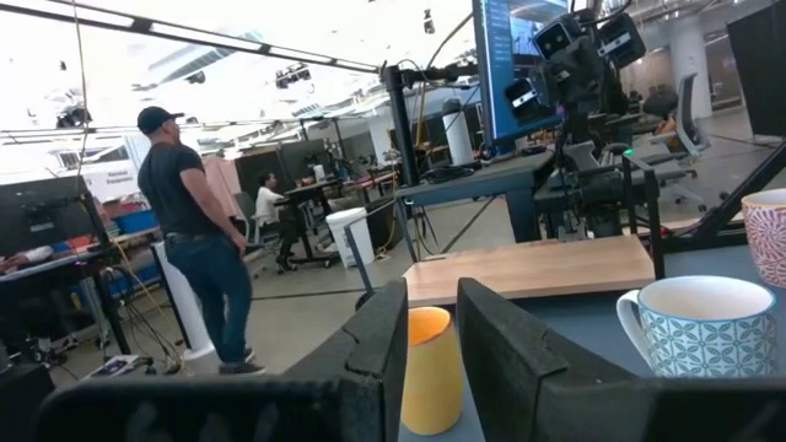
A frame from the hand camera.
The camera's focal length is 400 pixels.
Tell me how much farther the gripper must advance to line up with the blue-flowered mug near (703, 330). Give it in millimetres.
I'd say 92 mm.

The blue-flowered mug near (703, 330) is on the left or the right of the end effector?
Hmm, right.

